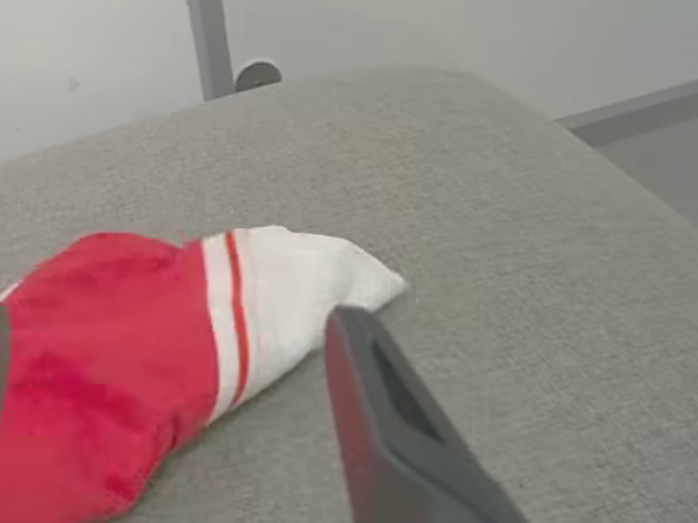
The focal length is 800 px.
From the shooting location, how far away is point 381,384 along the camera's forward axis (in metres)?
0.10

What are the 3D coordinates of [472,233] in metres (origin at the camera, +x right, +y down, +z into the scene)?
(0.049, -0.012, 0.356)

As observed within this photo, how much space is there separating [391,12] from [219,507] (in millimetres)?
554

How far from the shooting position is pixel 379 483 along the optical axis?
9.0 cm

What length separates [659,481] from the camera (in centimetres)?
27.6

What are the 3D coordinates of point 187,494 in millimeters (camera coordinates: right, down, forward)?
(-53, 77, 262)

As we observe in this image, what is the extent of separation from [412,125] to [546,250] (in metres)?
0.11

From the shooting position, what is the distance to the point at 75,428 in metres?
0.24

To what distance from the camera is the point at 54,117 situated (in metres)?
0.58

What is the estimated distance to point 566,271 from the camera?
0.34 meters

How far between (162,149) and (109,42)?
0.20 metres

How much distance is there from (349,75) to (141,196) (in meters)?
0.16

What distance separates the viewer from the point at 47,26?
1.762ft

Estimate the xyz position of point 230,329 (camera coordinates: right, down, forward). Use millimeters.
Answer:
(-40, 24, 271)

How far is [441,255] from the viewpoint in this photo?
1.134 ft

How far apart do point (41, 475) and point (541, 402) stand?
16.6 cm

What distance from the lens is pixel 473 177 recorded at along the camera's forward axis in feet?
1.28
